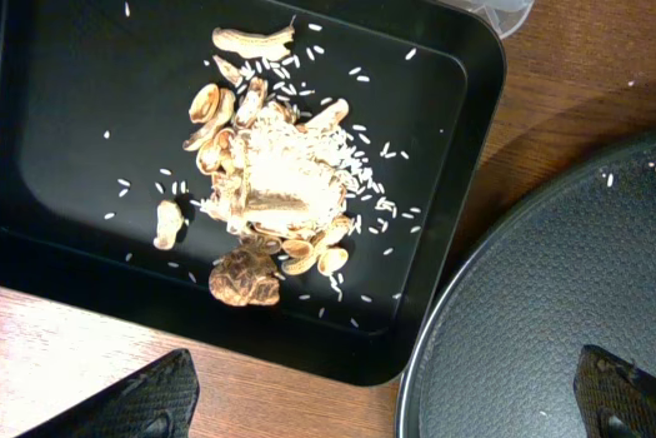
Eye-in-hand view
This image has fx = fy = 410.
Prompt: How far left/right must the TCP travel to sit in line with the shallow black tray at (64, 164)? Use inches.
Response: Left: 7.3 inches.

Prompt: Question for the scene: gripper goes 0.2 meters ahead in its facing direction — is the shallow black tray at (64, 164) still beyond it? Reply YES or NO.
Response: NO.

